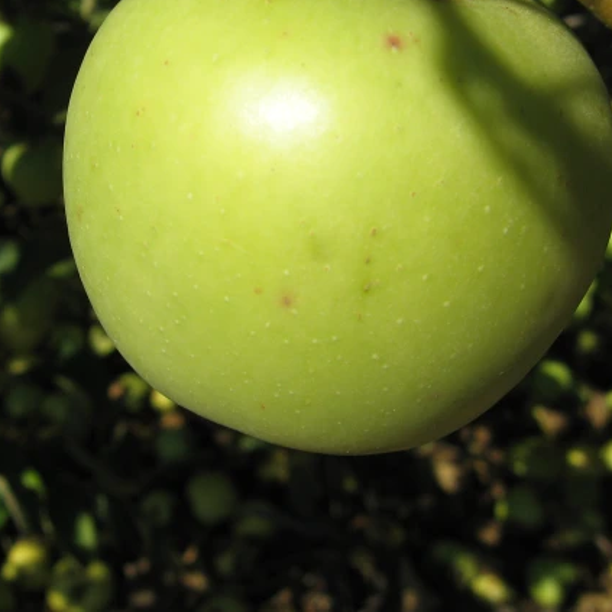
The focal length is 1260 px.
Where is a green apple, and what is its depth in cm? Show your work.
Position in the image: (337, 191)
Edges: (64, 170), (611, 213)
Apparent size = sqrt((611 - 64)**2 + (213 - 170)**2) = 549 px
Real size ~ 7.6 cm
Depth = focal length * real size / apparent size = 1260 * 7.6 / 549 = 17.4 cm
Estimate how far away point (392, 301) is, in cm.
17.3
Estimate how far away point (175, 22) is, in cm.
17.5
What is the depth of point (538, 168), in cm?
17.2
